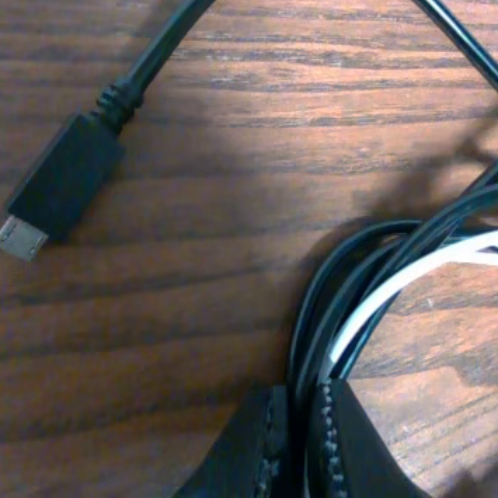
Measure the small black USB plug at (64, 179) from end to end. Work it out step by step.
True span ≈ 3.0 cm
Endpoints: (11, 253), (105, 125)
Apparent span = sqrt((105 - 11)^2 + (253 - 125)^2) = 159 px
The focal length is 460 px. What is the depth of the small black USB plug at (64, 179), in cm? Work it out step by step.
Depth = focal length * true span / apparent span = 460 * 3.0 / 159 = 8.7 cm
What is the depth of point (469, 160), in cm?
12.6
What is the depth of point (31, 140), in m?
0.086
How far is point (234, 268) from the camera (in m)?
0.100
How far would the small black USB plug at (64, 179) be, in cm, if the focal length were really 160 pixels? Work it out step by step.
Depth = focal length * true span / apparent span = 160 * 3.0 / 159 = 3.0 cm
